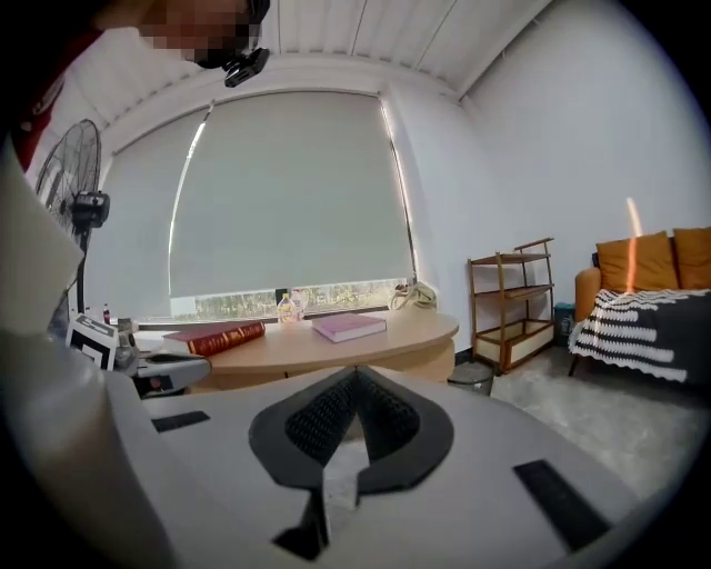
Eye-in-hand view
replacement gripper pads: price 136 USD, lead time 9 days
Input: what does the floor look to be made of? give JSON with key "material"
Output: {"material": "concrete, by the look of it"}
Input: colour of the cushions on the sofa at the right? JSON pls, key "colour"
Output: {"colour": "orange-brown"}
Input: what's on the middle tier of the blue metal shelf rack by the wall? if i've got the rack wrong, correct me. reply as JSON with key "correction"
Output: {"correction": "the rack by the wall is brown and looks wooden, not blue metal"}
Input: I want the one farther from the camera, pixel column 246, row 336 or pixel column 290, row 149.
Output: pixel column 290, row 149
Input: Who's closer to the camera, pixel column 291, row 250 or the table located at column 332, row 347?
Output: table located at column 332, row 347
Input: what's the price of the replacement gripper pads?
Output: 136 USD
